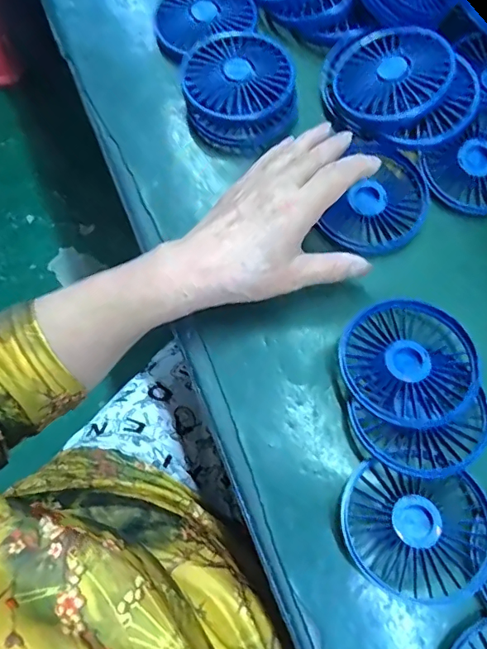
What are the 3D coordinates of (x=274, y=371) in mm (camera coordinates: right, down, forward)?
(21, 33, 341)

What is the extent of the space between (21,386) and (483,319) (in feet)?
1.035

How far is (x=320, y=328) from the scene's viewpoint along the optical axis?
347mm

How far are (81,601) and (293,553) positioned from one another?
138mm

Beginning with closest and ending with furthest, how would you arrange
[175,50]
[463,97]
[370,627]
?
[370,627], [463,97], [175,50]

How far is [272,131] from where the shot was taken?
0.387 meters

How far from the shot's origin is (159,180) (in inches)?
15.61

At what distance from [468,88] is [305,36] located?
14.2 cm

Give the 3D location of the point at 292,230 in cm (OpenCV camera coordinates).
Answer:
(3.0, -5.8, 30.4)

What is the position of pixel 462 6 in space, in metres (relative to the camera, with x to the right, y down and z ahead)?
(0.178, -0.259, 0.403)

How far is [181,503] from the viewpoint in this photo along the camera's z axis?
45.7cm

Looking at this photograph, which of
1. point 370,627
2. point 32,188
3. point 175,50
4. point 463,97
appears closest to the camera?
point 370,627

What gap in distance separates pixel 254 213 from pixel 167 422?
29.3 centimetres

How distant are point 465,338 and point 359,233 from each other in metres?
0.107

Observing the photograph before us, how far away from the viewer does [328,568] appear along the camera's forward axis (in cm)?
30.1

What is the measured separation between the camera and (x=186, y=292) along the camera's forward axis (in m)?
0.302

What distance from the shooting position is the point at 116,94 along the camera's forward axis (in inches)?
16.45

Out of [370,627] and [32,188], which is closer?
[370,627]

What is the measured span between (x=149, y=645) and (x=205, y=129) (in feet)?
1.157

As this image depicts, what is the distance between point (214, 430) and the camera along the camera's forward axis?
1.084 ft

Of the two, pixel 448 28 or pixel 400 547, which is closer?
pixel 400 547

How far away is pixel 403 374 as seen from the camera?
31.3cm

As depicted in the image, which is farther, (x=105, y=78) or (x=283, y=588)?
(x=105, y=78)
